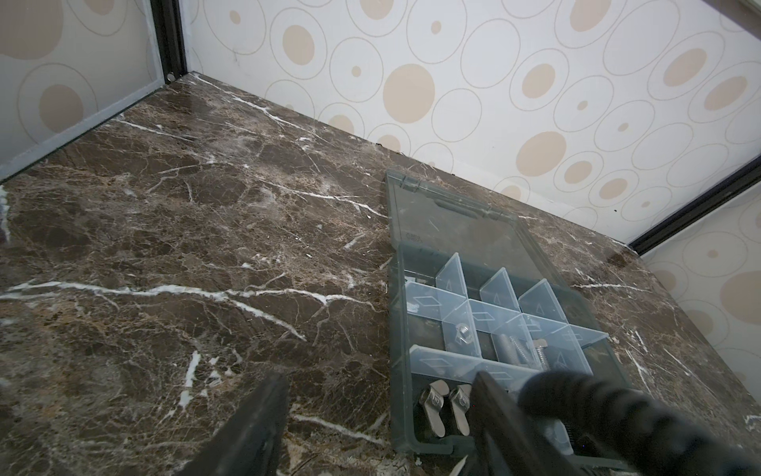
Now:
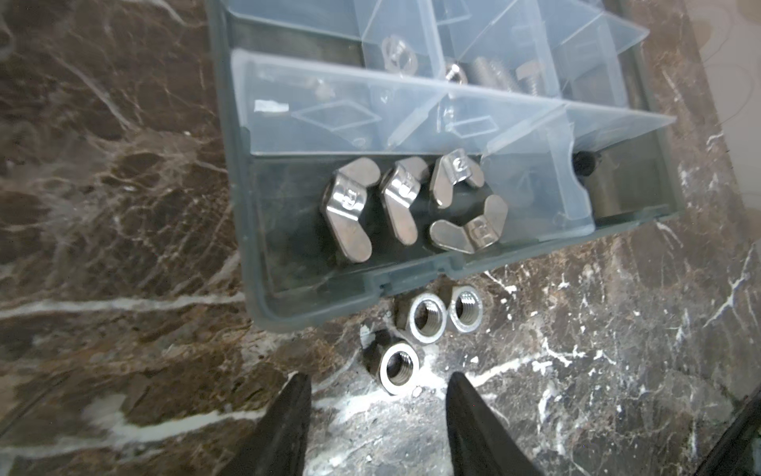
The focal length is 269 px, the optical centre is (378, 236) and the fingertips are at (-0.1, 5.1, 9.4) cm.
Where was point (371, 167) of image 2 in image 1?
[445, 386]
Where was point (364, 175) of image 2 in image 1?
[442, 389]
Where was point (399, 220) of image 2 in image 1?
[459, 419]
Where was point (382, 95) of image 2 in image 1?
[455, 359]
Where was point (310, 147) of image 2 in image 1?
[423, 371]
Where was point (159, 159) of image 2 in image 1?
[360, 364]
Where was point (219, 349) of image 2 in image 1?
[368, 467]
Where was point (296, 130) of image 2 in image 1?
[419, 365]
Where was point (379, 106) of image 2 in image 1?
[452, 361]
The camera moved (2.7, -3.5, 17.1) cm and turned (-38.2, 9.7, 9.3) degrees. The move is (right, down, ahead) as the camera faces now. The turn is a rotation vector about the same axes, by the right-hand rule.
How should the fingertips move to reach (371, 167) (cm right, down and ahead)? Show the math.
Same point in image 1: (445, 386)
Lens distortion: small
With the camera's turn undone = (445, 386) rotated by (38.2, -9.7, -9.3) degrees = (399, 185)
Shift in x = 399 − 371 = 28 px
Pixels from centre = 399 − 378 = 21 px
Depth = (focal length × move right − pixels from centre × move ahead) ÷ shift = (269 × 2.7 − 21 × 17.1) ÷ 28 = (726.3 − 359.1) ÷ 28 = 367.2 ÷ 28 = 13.1 cm
Right of the camera ≈ -0.4 cm
Down from the camera ≈ -3.1 cm
Offset = (right, down, depth) − fingertips = (-0.4, -3.1, 13.1) − (-0.1, 5.1, 9.4) = (-0.3, -8.2, 3.7) cm
Between the fingers? no
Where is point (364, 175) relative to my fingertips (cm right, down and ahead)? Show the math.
Same point in image 1: (442, 389)
Lens distortion: small
With the camera's turn undone = (442, 389) rotated by (38.2, -9.7, -9.3) degrees = (396, 188)
Shift in x = 396 − 364 = 32 px
Pixels from centre = 396 − 378 = 18 px
Depth = (focal length × move right − pixels from centre × move ahead) ÷ shift = (269 × 2.7 − 18 × 17.1) ÷ 32 = (726.3 − 307.8) ÷ 32 = 418.5 ÷ 32 = 13.1 cm
Right of the camera ≈ -0.7 cm
Down from the camera ≈ -2.8 cm
Offset = (right, down, depth) − fingertips = (-0.7, -2.8, 13.1) − (-0.1, 5.1, 9.4) = (-0.6, -7.9, 3.7) cm
Between the fingers? no
